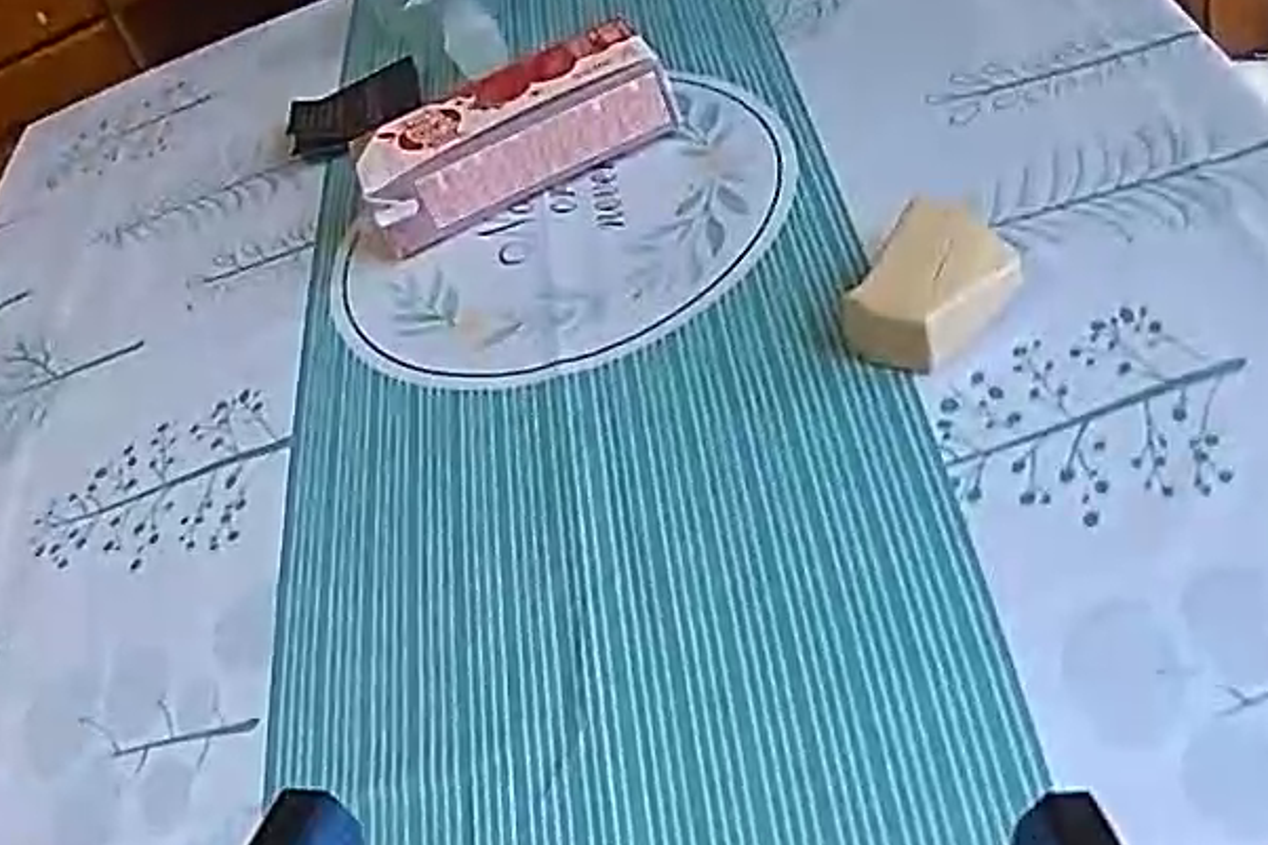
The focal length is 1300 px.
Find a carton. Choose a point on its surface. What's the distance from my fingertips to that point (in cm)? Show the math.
Where the fingertips would meet: pixel (701, 827), depth ≈ 12.9 cm
Carton: pixel (934, 279), depth ≈ 41.1 cm
Ahead = object depth - fingertip depth = 41.1 - 12.9 = 28.2 cm
Right of the fingertips ≈ 7.7 cm
Down from the fingertips ≈ -9.7 cm
Distance = √(ahead² + right² + down²) = √(28.2² + 7.7² + (-9.7)²) = 30.8 cm
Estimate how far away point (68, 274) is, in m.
0.617
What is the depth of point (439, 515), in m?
0.432
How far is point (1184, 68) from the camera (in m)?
0.488
